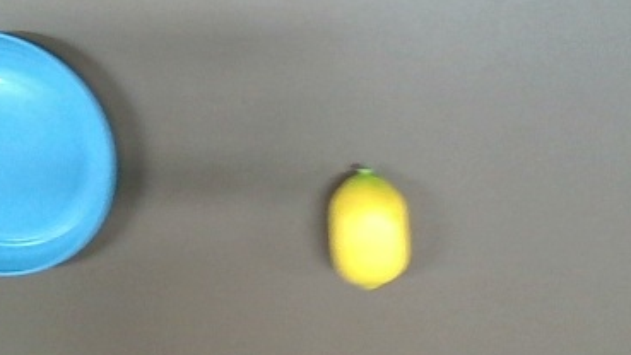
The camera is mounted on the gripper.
Input: Any idea how wide the lemon is, in inches?
Output: about 2.3 inches
Input: Longest visible extent of the lemon, in inches?
Output: about 3.5 inches
